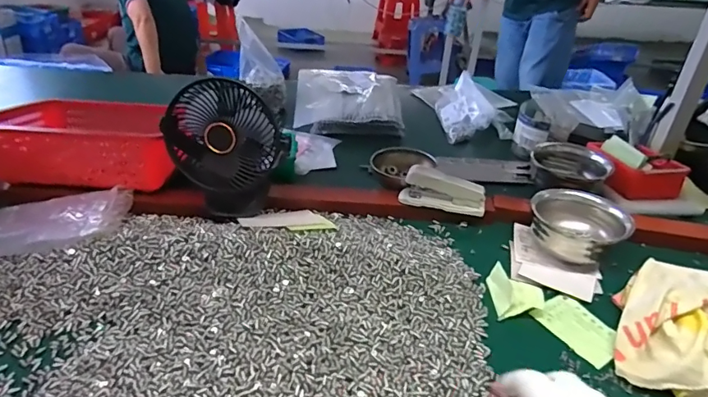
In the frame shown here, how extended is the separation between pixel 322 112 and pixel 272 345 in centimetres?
59.1

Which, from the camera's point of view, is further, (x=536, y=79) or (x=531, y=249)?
(x=536, y=79)

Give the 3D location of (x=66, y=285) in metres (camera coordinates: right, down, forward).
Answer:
(-0.330, 0.099, 0.542)

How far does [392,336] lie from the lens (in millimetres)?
509

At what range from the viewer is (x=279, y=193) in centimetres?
74.4

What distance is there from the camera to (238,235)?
0.59 meters

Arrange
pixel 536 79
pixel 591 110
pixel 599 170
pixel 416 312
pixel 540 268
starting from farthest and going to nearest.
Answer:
pixel 536 79 > pixel 591 110 > pixel 599 170 > pixel 540 268 > pixel 416 312

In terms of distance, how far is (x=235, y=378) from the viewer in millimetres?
448

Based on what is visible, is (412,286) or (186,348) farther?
(412,286)

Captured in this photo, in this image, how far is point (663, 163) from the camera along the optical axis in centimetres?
74.6

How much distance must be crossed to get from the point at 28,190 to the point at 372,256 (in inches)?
21.71

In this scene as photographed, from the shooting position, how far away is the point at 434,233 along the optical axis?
68.7 centimetres

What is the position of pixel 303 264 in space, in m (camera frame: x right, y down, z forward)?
(-0.062, 0.081, 0.582)

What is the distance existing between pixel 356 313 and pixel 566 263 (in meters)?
0.31

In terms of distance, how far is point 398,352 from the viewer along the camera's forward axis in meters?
0.49

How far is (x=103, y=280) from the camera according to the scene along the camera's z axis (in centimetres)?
54.8

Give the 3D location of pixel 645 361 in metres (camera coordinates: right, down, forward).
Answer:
(0.302, 0.169, 0.489)

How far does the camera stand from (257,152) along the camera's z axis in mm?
659

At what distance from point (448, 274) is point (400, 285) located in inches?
2.72

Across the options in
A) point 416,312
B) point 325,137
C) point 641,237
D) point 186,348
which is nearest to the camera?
point 186,348

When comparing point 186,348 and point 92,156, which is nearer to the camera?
point 186,348

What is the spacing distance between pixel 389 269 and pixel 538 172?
349 mm

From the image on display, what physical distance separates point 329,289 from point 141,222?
30.6 centimetres
